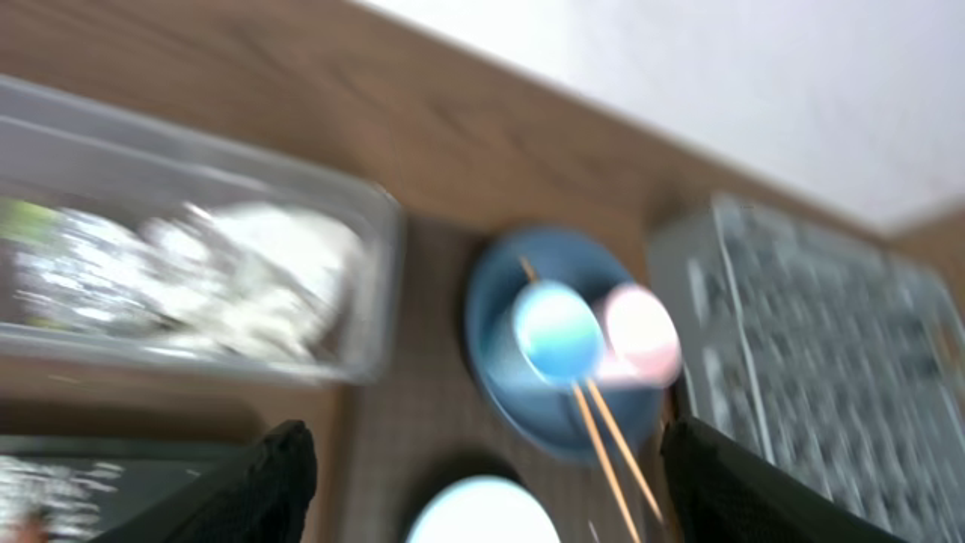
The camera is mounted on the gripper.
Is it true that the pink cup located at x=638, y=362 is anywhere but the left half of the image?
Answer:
yes
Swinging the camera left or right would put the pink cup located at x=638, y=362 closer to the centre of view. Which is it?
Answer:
right
